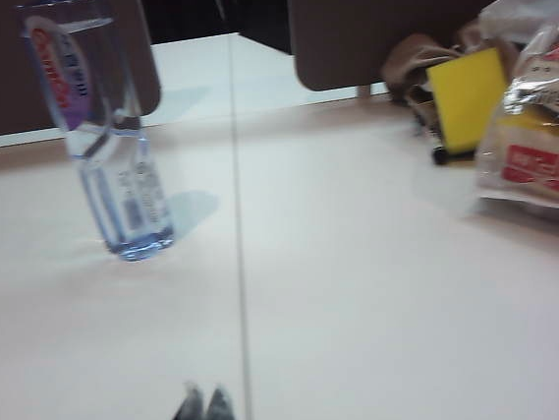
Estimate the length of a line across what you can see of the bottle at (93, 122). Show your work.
Physical size ≈ 5.7 cm
Edge pixels: (64, 132), (139, 107)
Size in pixels = sqrt((139 - 64)^2 + (132 - 107)^2) = 79 px
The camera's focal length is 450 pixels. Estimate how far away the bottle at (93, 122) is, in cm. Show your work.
Depth = focal length * physical size / size in pixels = 450 * 5.7 / 79 = 32.5 cm
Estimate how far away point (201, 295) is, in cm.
33.6
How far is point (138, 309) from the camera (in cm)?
33.3
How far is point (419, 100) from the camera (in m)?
0.526
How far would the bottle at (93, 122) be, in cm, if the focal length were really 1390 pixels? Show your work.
Depth = focal length * physical size / size in pixels = 1390 * 5.7 / 79 = 100.3 cm
